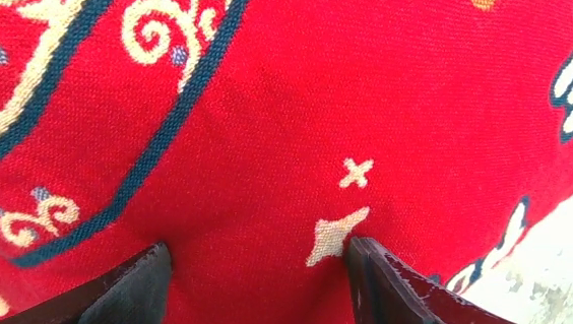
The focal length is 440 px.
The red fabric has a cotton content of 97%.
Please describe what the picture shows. The picture shows a close view of red fabric with cream and dark blue decorative patterns, with two dark gripper fingers at the lower edge and a pale surface at the lower right.
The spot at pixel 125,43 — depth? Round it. 11 cm.
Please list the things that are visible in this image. A red patterned fabric, two dark gripper fingertips and a pale surface are visible.
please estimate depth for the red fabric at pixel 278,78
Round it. 12 cm.
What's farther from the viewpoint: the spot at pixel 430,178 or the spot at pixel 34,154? The spot at pixel 430,178.
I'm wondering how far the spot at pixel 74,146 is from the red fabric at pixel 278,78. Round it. 6 cm.
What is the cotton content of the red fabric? The cotton content of the red fabric is 97%.
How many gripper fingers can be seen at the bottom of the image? Two fingers.
